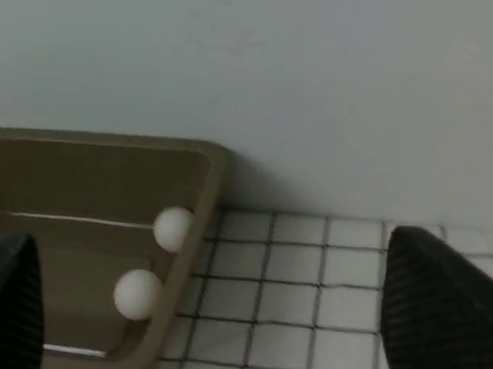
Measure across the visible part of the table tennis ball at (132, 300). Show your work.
Actual size ~ 4.0 cm
Endpoints: (124, 317), (148, 271)
Size in pixels = sqrt((148 - 124)**2 + (317 - 271)**2) = 52 px
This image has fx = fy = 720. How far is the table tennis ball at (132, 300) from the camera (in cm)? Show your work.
Depth = focal length * actual size / size in pixels = 720 * 4.0 / 52 = 55.4 cm
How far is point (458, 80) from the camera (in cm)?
51.2
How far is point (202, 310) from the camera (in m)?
0.603
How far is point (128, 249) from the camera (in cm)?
66.8
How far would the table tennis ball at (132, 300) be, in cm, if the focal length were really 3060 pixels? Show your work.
Depth = focal length * actual size / size in pixels = 3060 * 4.0 / 52 = 235.4 cm
